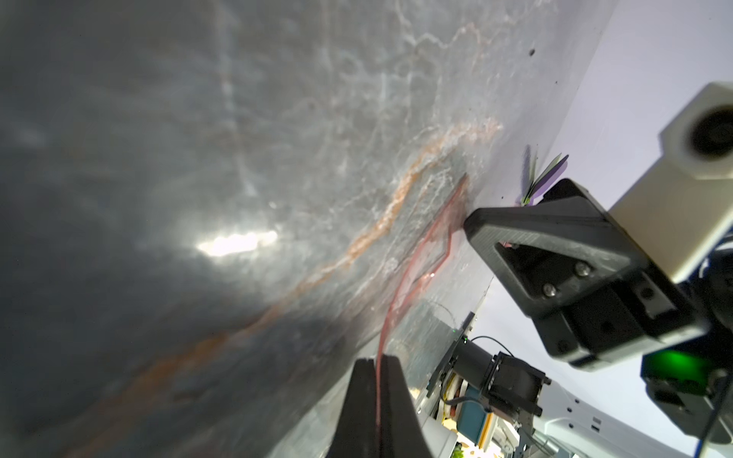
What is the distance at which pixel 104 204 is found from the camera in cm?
2.7

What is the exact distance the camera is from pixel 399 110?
2.37 inches

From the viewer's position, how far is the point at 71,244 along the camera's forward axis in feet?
0.084

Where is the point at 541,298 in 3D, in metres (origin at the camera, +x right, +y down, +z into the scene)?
(0.098, 0.039, 0.146)

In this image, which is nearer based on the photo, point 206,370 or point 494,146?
point 206,370

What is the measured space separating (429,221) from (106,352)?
0.314ft

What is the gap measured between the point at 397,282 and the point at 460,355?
0.420 meters

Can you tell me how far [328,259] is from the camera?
0.201 ft

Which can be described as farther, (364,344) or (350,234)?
(364,344)

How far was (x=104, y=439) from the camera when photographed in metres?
0.036

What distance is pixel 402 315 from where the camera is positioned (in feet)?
0.425

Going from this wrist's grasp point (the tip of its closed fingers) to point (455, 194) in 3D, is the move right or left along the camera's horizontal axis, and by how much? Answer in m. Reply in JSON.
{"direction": "right", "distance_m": 0.040}

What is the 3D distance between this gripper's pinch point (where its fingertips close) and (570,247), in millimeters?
110

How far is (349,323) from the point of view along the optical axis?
84 mm

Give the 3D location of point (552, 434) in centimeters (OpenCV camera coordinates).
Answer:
(25.3, 27.0, 35.4)

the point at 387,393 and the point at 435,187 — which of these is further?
the point at 435,187

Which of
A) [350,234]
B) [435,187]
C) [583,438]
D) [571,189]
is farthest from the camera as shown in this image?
[583,438]

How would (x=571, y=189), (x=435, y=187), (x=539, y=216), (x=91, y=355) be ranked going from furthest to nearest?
(x=571, y=189) > (x=539, y=216) > (x=435, y=187) > (x=91, y=355)

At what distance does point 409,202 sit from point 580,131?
624 mm

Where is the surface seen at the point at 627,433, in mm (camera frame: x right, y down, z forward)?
(326, 246, 323)

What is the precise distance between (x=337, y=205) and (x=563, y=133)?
0.648m

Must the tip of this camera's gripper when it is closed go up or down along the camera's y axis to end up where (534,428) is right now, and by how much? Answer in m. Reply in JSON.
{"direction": "down", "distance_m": 0.220}

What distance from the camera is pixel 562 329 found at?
14.3 cm

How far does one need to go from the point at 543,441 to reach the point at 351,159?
52.6 cm

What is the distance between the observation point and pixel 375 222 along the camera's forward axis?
7.1 centimetres

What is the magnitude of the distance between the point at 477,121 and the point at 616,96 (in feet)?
1.971

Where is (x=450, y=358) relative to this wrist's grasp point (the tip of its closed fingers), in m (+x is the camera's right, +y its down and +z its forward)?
(0.140, 0.164, 0.348)
